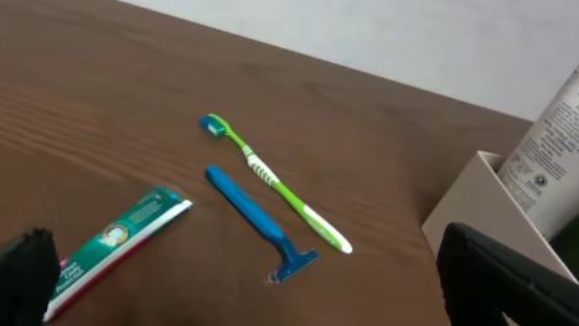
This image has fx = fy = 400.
The left/right gap between the gripper fingers and the teal toothpaste tube at (163, 206) measures 5.5 cm to the left.
To grasp the long blue handle at (264, 224), the jaws have to slide right.
Aligning the TCP with the white Pantene tube at (567, 163) requires a shift to the right.
Only counting the approach direction, the white Pantene tube at (567, 163) is forward of the fingertip plane by 14.0 cm.
In camera coordinates, the long blue handle at (264, 224) has a depth of 29.8 cm.
